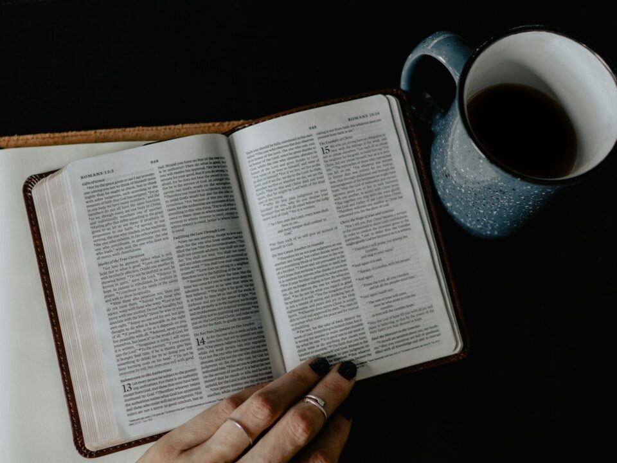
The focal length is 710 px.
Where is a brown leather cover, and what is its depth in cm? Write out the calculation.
Position in the image: (228, 130)
Opposite edges: (38, 269), (434, 211)
Apparent size = sqrt((434 - 38)^2 + (269 - 211)^2) = 400 px
True size ≈ 24.4 cm
Distance = focal length * true size / apparent size = 710 * 24.4 / 400 = 43.3 cm
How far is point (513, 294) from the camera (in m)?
0.446
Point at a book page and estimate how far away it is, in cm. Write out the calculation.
Position in the image: (172, 279)
Opposite edges: (152, 145), (193, 415)
Apparent size = sqrt((193 - 152)^2 + (415 - 145)^2) = 273 px
True size ≈ 16.1 cm
Distance = focal length * true size / apparent size = 710 * 16.1 / 273 = 41.9 cm
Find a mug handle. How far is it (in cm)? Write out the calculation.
Position in the image: (444, 55)
Opposite edges: (421, 118), (447, 31)
Apparent size = sqrt((447 - 421)^2 + (118 - 31)^2) = 91 px
True size ≈ 4.8 cm
Distance = focal length * true size / apparent size = 710 * 4.8 / 91 = 37.5 cm
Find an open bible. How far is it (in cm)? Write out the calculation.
Position in the image: (240, 264)
Opposite edges: (50, 316), (432, 209)
Apparent size = sqrt((432 - 50)^2 + (316 - 209)^2) = 397 px
True size ≈ 23.7 cm
Distance = focal length * true size / apparent size = 710 * 23.7 / 397 = 42.4 cm
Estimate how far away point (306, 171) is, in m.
0.425
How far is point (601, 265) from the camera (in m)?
0.447
